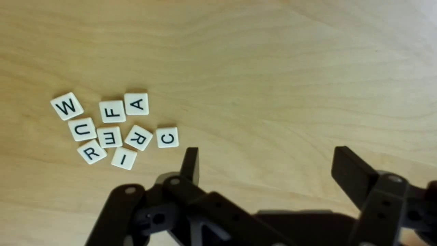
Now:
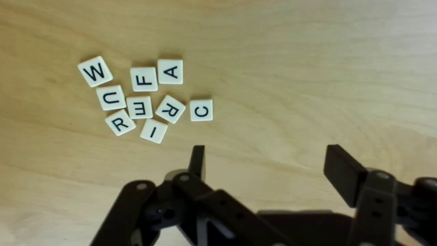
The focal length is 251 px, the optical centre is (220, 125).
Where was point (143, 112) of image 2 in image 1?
[113, 142]
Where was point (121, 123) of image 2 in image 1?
[93, 152]
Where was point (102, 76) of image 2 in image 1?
[73, 110]
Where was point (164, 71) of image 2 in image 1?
[131, 104]
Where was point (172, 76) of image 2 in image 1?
[139, 107]
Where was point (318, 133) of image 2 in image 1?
[278, 154]
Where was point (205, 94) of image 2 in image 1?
[170, 123]
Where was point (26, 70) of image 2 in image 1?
[2, 107]
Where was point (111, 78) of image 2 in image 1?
[82, 111]
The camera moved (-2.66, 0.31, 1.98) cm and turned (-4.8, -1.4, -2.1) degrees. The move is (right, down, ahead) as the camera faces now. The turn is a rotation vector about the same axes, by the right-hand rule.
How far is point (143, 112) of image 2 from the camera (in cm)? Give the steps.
Same point in image 1: (113, 142)
Lens distortion: small
With the camera's turn undone = (113, 142) rotated by (4.8, 1.4, 2.1) degrees = (120, 117)
Parallax in x = 120 − 143 = -23 px
Pixels from centre = 120 − 220 = -100 px
Depth = (focal length × move right − pixels from centre × move ahead) ÷ parallax = (251 × (-2.66) − (-100) × 1.98) ÷ (-23) = (-667.66 − (-198)) ÷ (-23) = -469.66 ÷ (-23) = 20.4 cm
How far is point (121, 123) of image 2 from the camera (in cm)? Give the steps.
Same point in image 1: (93, 152)
Lens distortion: small
With the camera's turn undone = (93, 152) rotated by (4.8, 1.4, 2.1) degrees = (101, 126)
Parallax in x = 101 − 121 = -20 px
Pixels from centre = 101 − 220 = -119 px
Depth = (focal length × move right − pixels from centre × move ahead) ÷ parallax = (251 × (-2.66) − (-119) × 1.98) ÷ (-20) = (-667.66 − (-235.62)) ÷ (-20) = -432.04 ÷ (-20) = 21.6 cm
